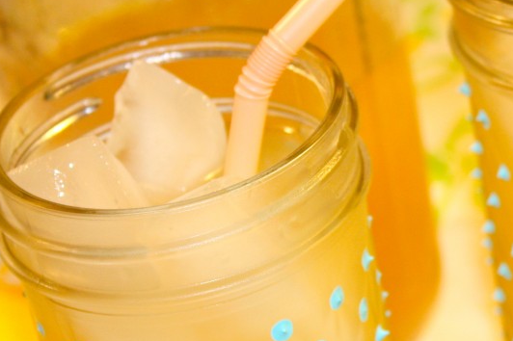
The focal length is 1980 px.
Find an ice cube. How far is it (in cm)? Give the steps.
Position in the image: (166, 132)
Edges: (134, 64), (192, 189)
Apparent size = √((192 - 134)² + (189 - 64)²) = 138 px
Physical size ≈ 2.6 cm
Distance from the camera = focal length × physical size / apparent size = 1980 × 2.6 / 138 = 37.3 cm
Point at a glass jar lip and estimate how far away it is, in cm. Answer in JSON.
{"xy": [155, 49], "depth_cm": 38.6}
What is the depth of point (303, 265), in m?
0.350
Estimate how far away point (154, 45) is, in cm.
38.5
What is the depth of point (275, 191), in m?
0.341
